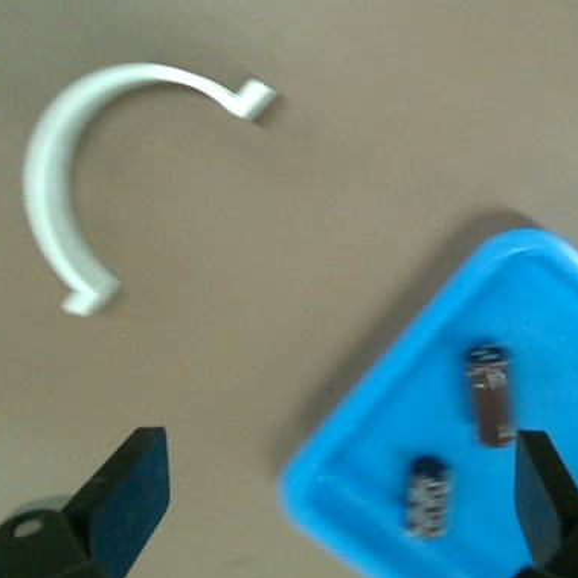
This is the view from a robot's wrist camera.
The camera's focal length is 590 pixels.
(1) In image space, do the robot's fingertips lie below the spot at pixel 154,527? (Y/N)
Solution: N
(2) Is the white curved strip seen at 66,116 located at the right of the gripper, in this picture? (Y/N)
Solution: N
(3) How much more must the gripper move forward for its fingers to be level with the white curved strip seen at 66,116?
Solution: 21.2 cm
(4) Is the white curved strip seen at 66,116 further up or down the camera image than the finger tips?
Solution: up
